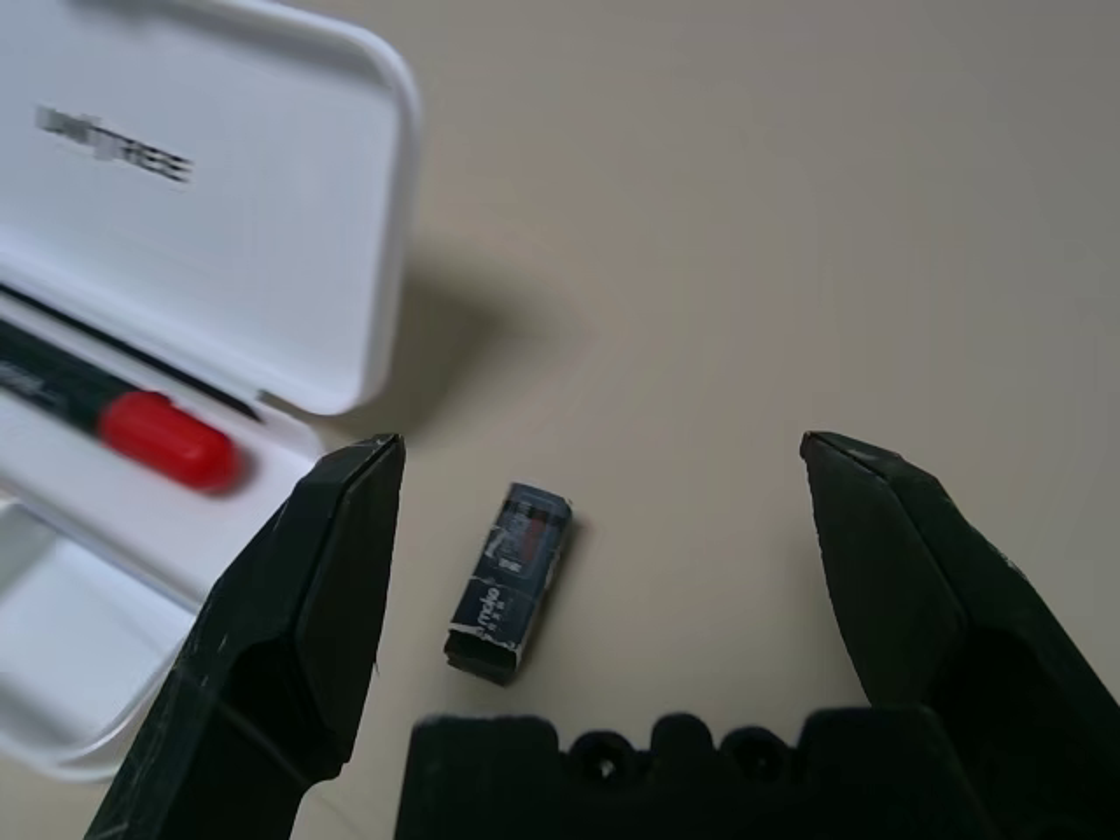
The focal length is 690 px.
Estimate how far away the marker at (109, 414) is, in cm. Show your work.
Real size ≈ 1.6 cm
Opposite edges: (99, 437), (126, 382)
Size in pixels = √((126 - 99)² + (437 - 382)²) = 61 px
Depth = focal length · real size / size in pixels = 690 · 1.6 / 61 = 18.1 cm
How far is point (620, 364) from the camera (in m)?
0.199
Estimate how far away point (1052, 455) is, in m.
0.183
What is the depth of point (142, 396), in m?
0.176
